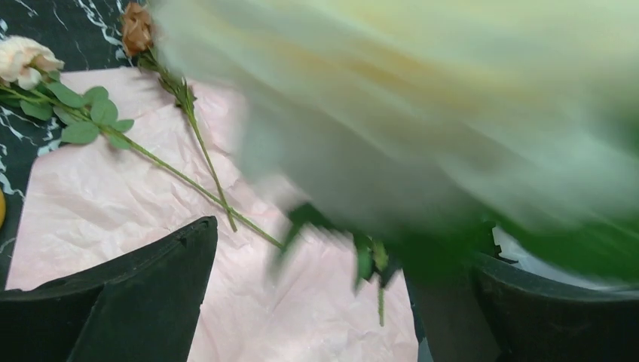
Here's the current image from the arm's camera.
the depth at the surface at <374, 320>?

Approximately 52.3 cm

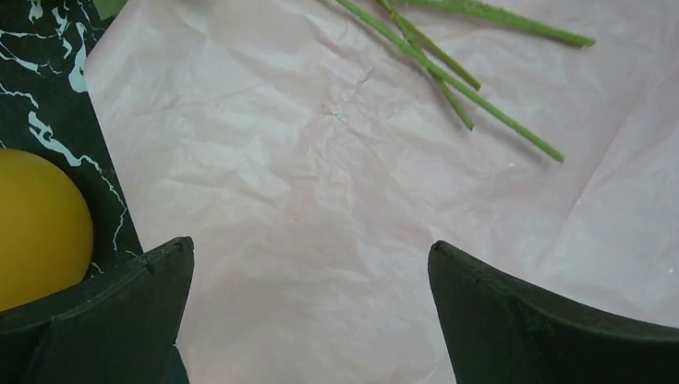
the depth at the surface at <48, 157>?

Approximately 28.0 cm

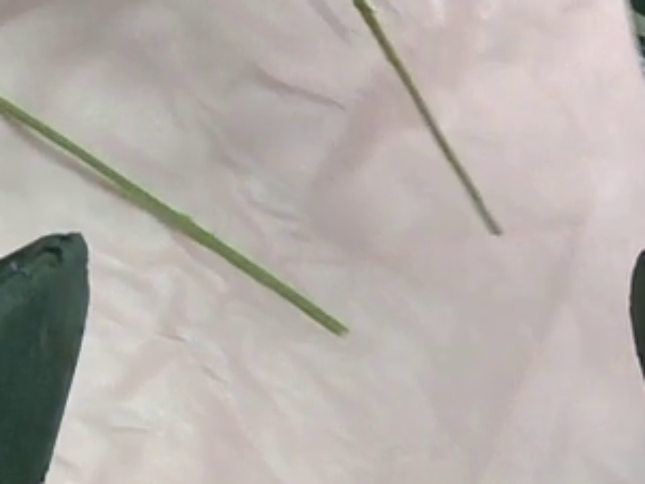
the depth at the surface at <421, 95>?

Approximately 57.5 cm

